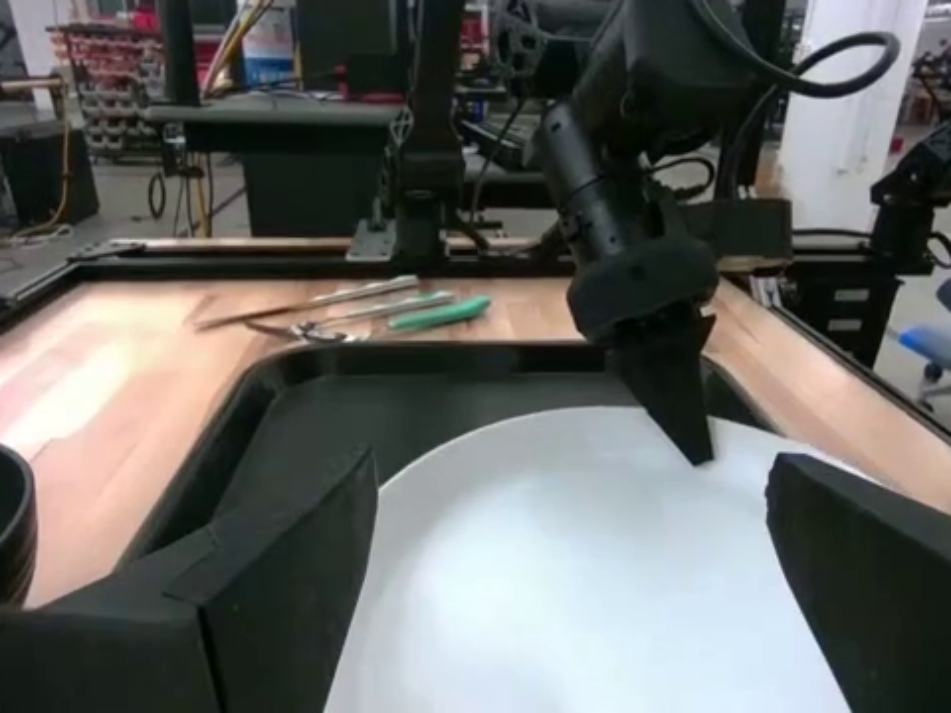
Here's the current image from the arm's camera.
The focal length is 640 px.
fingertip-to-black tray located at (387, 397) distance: 39.8 cm
